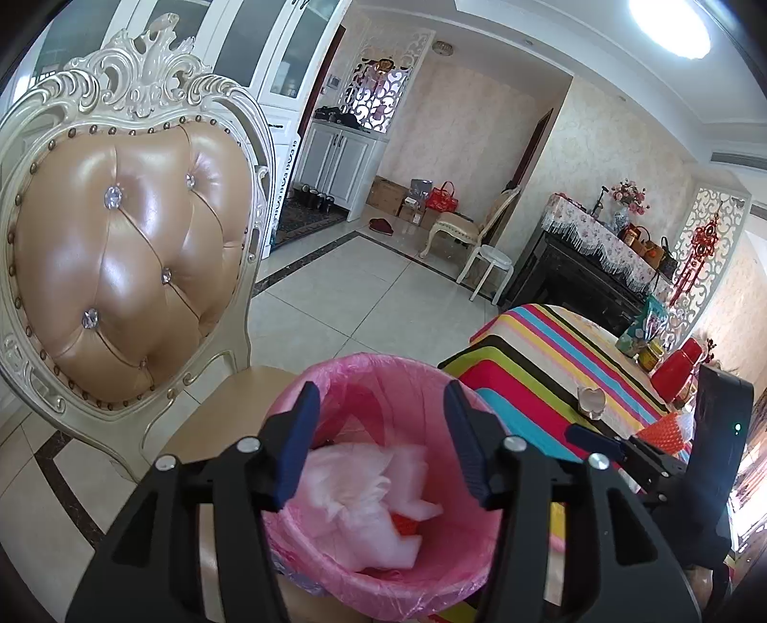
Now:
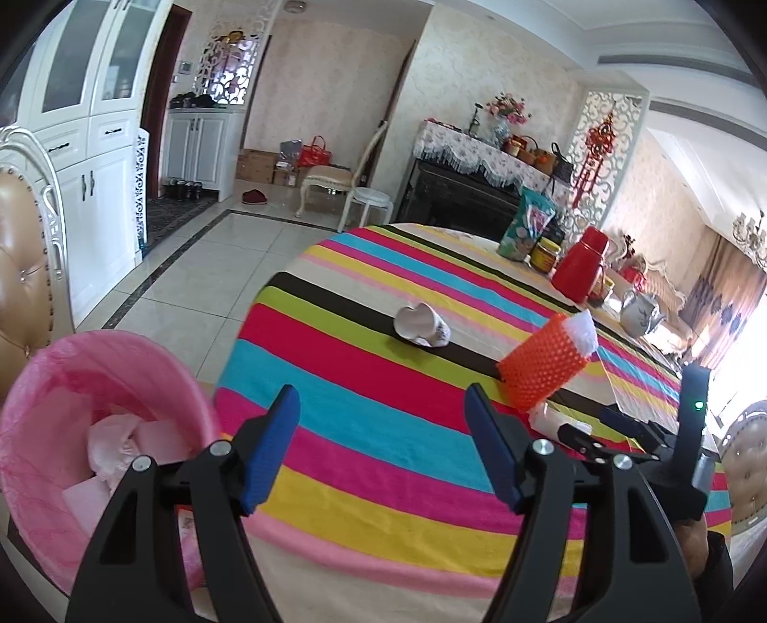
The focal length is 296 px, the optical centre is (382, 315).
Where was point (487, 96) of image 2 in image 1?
[613, 180]
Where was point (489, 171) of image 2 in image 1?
[605, 256]
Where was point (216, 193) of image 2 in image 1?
[346, 212]
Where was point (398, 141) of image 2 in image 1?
[529, 208]
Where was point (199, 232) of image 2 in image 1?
[327, 246]
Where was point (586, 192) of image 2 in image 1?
[684, 292]
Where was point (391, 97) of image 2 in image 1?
[522, 160]
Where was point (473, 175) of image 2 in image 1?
[590, 257]
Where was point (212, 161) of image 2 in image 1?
[348, 180]
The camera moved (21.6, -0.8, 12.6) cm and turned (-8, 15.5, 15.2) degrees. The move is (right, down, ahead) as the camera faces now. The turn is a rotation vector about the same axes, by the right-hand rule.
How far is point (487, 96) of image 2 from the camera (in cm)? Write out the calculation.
Match in image 1: (613, 180)
Lens distortion: too large to triangulate
Estimated depth ≈ 208.2 cm
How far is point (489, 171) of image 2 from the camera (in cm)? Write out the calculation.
Match in image 1: (605, 256)
Lens distortion: too large to triangulate
Estimated depth ≈ 221.5 cm
